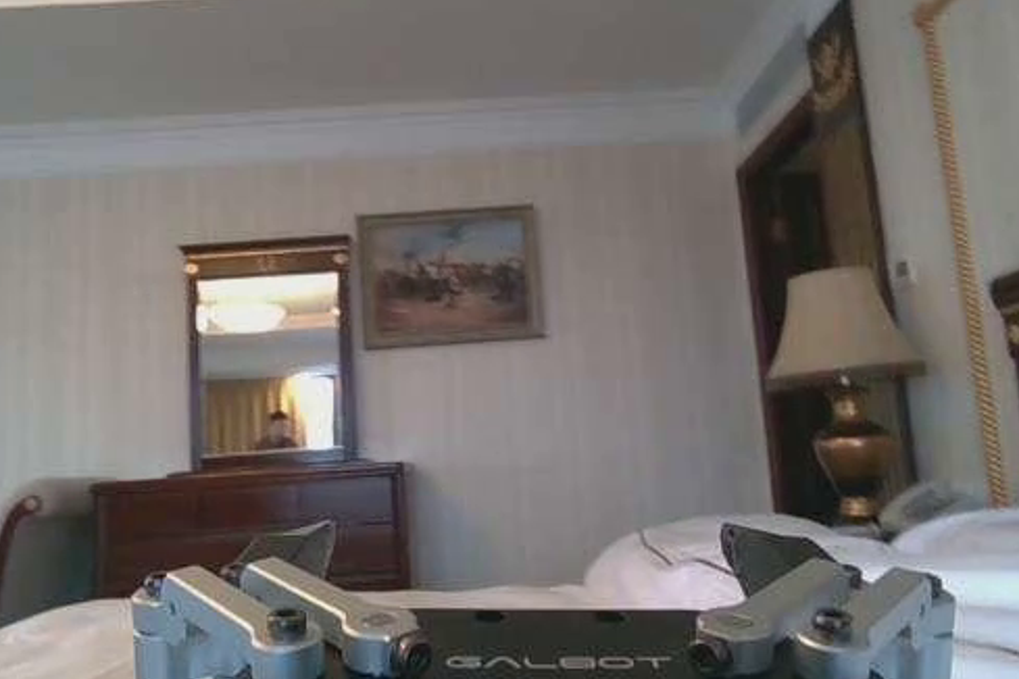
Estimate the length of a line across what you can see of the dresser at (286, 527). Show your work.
Real size: about 106.8 cm
Edges: (98, 533), (404, 524)
Apparent size = sqrt((404 - 98)^2 + (533 - 524)^2) = 306 px
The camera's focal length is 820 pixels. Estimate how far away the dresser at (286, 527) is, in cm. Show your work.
Distance from the camera = focal length * real size / apparent size = 820 * 106.8 / 306 = 286.2 cm
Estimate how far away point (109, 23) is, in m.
2.75
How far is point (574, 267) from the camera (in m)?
3.46
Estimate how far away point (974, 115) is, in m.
1.94
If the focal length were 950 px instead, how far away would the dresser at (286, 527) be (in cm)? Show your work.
Distance from the camera = focal length * real size / apparent size = 950 * 106.8 / 306 = 331.6 cm
